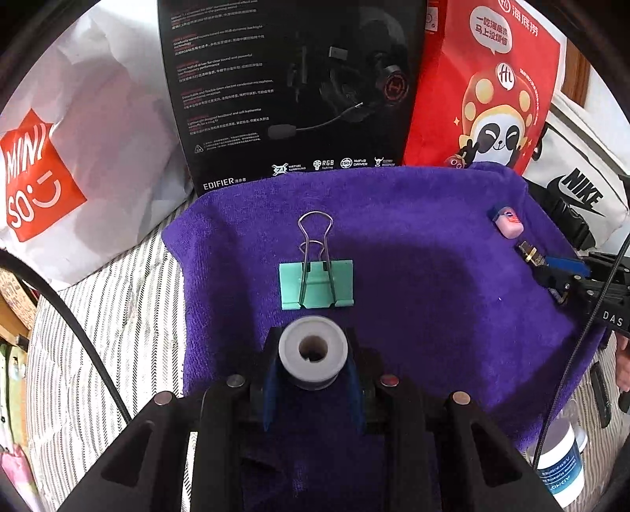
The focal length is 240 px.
Along the depth axis, the spot at (182, 143) lies beyond the spot at (154, 126) by 0.023 m.
Looking through the camera, the spot at (160, 307) is about 0.144 m away.
The spot at (182, 143) and the spot at (192, 369) are 0.169 m apart.
As the crow flies, the spot at (441, 372) to the spot at (390, 223) is 0.116 m.
The distance from the spot at (160, 307) to the spot at (321, 181) is 0.146 m.
